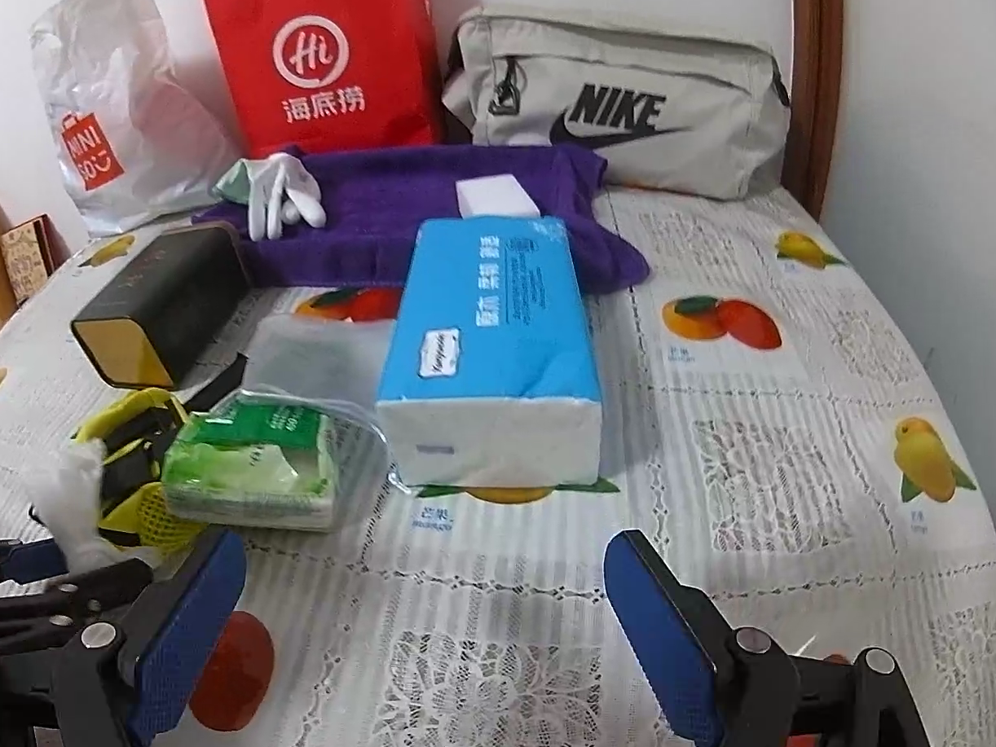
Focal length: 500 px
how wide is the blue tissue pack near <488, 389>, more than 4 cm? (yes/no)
Yes
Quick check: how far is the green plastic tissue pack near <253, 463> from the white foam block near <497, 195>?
27.8 cm
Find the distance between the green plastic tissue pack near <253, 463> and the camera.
19.4 cm
